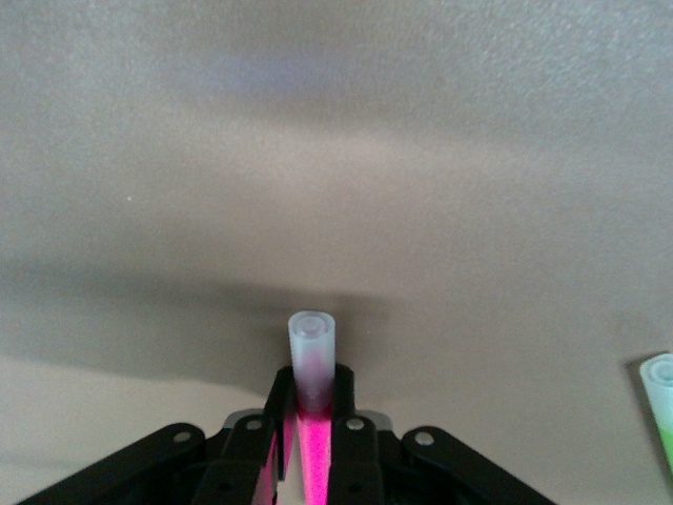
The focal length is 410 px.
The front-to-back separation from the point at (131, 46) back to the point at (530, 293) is 39 mm.
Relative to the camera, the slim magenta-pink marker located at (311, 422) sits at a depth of 154 mm.
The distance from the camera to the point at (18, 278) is 130 mm.
